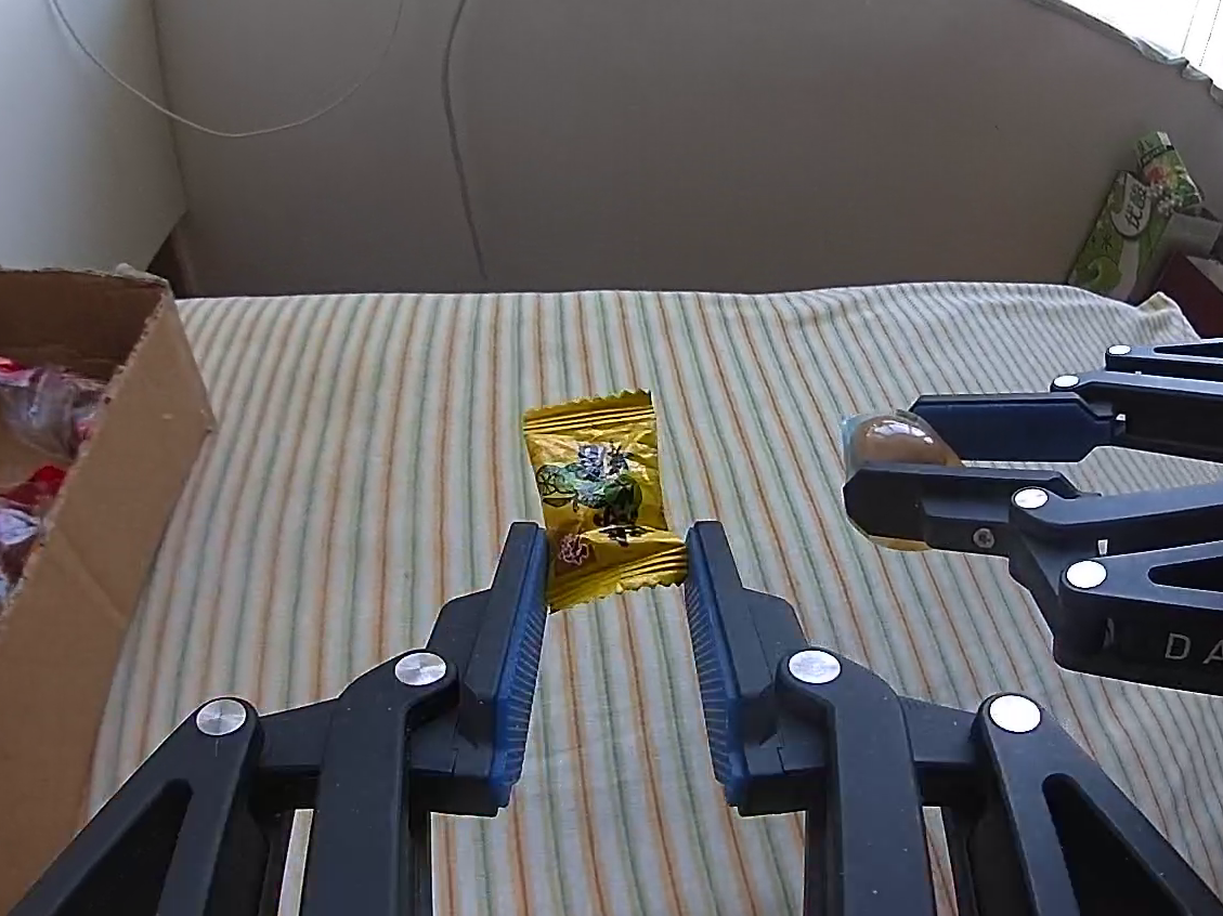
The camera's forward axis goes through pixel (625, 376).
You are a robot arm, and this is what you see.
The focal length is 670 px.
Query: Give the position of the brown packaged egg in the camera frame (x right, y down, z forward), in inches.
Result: (2.8, 0.7, 6.2)
